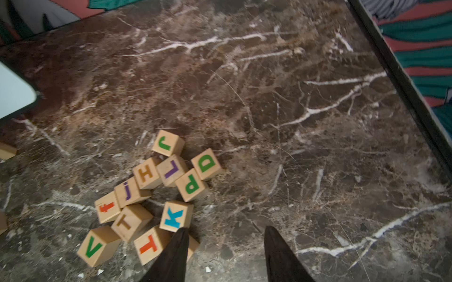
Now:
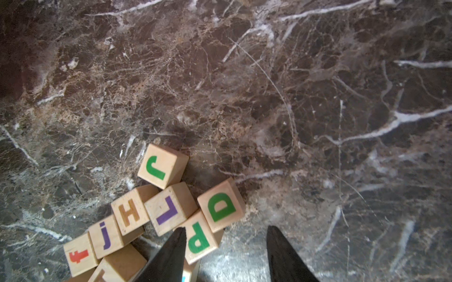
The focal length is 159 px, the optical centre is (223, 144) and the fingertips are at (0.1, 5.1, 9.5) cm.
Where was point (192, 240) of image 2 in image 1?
[188, 185]
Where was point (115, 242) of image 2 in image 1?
[134, 194]
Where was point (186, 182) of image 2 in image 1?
[183, 158]
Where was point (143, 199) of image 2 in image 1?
[155, 163]
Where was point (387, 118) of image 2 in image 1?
[303, 111]
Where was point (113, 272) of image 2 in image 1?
[132, 214]
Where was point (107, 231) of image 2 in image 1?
[129, 187]
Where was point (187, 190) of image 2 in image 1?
[184, 162]
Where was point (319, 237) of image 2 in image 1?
[270, 185]
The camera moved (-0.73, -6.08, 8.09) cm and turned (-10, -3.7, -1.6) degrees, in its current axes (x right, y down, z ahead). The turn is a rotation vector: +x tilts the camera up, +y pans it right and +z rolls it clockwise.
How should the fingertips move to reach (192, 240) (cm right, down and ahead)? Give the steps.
In image 1: (188, 185)
Lens distortion: small
Corrected for the turn = (188, 185) rotated by (10, 3.7, 1.6) degrees = (199, 155)
Shift in y = 155 - 240 = -85 px
Pixels from centre = 155 - 144 = 11 px
Depth = (focal length · move down - pixels from centre · move ahead) / shift = (159 · (-6.08) - 11 · 8.09) / (-85) = (-966.72 - 88.99) / (-85) = -1055.71 / (-85) = 12.4 cm
Right of the camera ≈ -2.5 cm
Down from the camera ≈ 6.9 cm
From the fingertips = (right, down, depth) - fingertips = (-2.5, 6.9, 12.4) - (0.1, 5.1, 9.5) = (-2.6, 1.8, 2.9) cm
Would the fingertips close on that exact spot? no
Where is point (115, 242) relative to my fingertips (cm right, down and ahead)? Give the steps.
In image 1: (134, 194)
Lens distortion: small
Corrected for the turn = (134, 194) rotated by (10, 3.7, 1.6) degrees = (149, 162)
Shift in y = 162 - 242 = -80 px
Pixels from centre = 162 - 144 = 18 px
Depth = (focal length · move down - pixels from centre · move ahead) / shift = (159 · (-6.08) - 18 · 8.09) / (-80) = (-966.72 - 145.62) / (-80) = -1112.34 / (-80) = 13.9 cm
Right of the camera ≈ -9.6 cm
Down from the camera ≈ 8.0 cm
From the fingertips = (right, down, depth) - fingertips = (-9.6, 8.0, 13.9) - (0.1, 5.1, 9.5) = (-9.7, 2.9, 4.4) cm
Would the fingertips close on that exact spot? no
